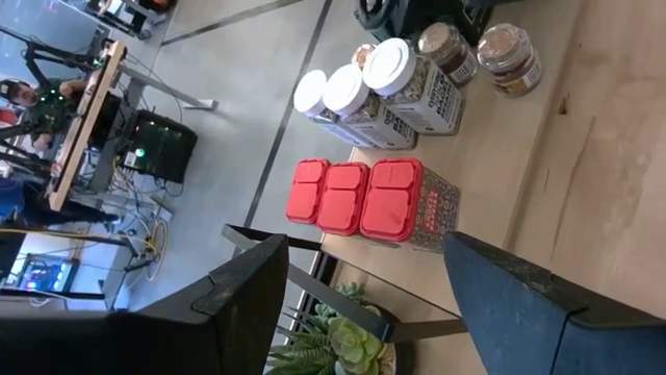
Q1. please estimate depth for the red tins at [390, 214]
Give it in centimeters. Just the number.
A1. 25.8

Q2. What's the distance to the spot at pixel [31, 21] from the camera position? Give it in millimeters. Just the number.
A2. 3786

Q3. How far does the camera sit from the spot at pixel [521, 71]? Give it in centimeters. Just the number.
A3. 27.2

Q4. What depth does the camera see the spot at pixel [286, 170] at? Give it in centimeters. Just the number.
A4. 198.9

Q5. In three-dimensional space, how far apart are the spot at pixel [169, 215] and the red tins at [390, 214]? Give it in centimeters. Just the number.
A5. 308.2

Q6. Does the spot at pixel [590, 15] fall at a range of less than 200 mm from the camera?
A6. no

